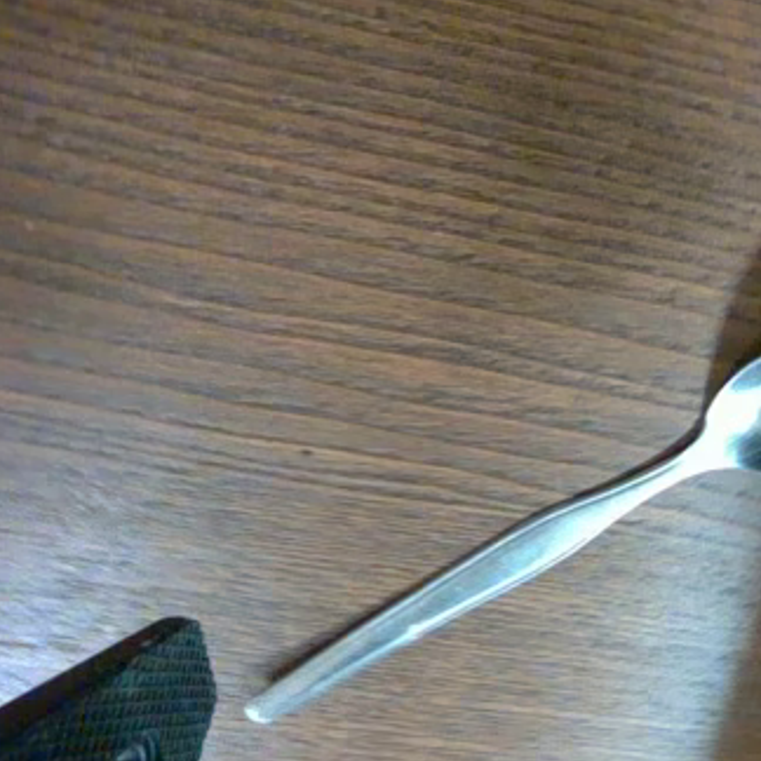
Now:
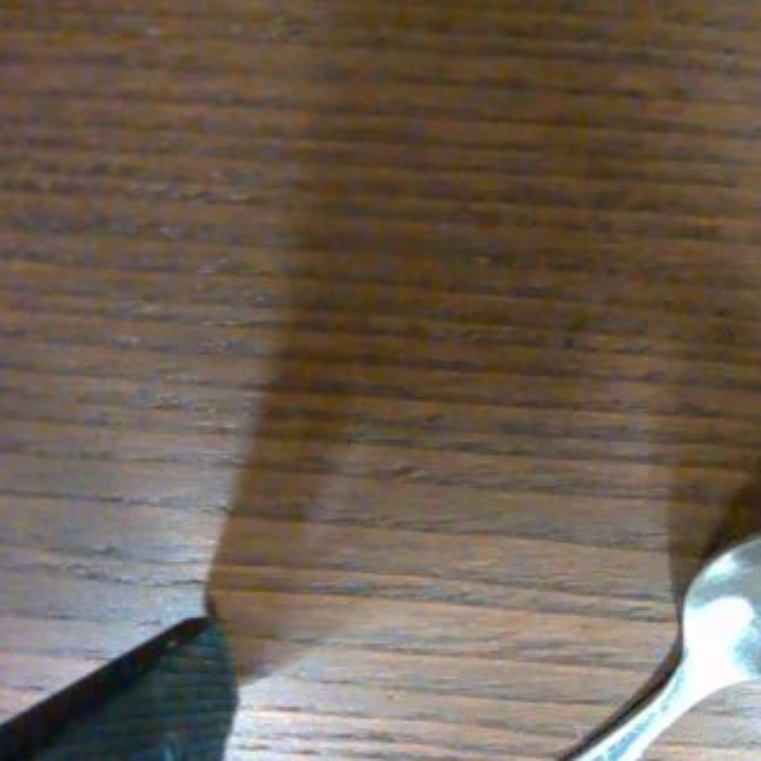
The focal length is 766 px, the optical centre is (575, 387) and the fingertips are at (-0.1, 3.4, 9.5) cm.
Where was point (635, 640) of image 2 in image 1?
[612, 412]
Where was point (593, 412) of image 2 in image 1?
[608, 227]
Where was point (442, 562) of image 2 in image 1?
[480, 333]
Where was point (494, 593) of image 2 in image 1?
[515, 363]
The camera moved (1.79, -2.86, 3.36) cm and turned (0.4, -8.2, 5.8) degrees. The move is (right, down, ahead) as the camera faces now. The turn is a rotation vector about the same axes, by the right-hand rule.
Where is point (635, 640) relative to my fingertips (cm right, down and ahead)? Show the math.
In image 1: (612, 412)
Lens distortion: small
Without the rotation = (612, 412) rotated by (-0.4, 8.2, -5.8) degrees = (726, 408)
Disparity in y = 408 - 640 = -232 px
Pixels from centre = 408 - 387 = 21 px
Depth = (focal length * move down - pixels from centre * move ahead) / disparity = (766 * (-2.86) - 21 * 3.36) / (-232) = (-2190.76 - 70.56) / (-232) = -2261.32 / (-232) = 9.7 cm
Right of the camera = (x - centre x) * depth / focal length = (635 - 575) * 9.7 / 766 = 0.8 cm
Down from the camera = (y - centre y) * depth / focal length = (640 - 387) * 9.7 / 766 = 3.2 cm
Offset = (right, down, depth) - fingertips = (0.8, 3.2, 9.7) - (-0.1, 3.4, 9.5) = (0.9, -0.2, 0.2) cm
Between the fingers? yes
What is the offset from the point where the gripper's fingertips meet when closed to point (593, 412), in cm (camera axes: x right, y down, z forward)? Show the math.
In image 1: (608, 227)
Lens distortion: small
Without the rotation = (608, 227) rotated by (-0.4, 8.2, -5.8) degrees = (703, 222)
Disparity in y = 222 - 412 = -190 px
Pixels from centre = 222 - 387 = -165 px
Depth = (focal length * move down - pixels from centre * move ahead) / disparity = (766 * (-2.86) - (-165) * 3.36) / (-190) = (-2190.76 - (-554.4)) / (-190) = -1636.36 / (-190) = 8.6 cm
Right of the camera = (x - centre x) * depth / focal length = (593 - 575) * 8.6 / 766 = 0.2 cm
Down from the camera = (y - centre y) * depth / focal length = (412 - 387) * 8.6 / 766 = 0.3 cm
Offset = (right, down, depth) - fingertips = (0.2, 0.3, 8.6) - (-0.1, 3.4, 9.5) = (0.3, -3.1, -0.9) cm
Between the fingers? no
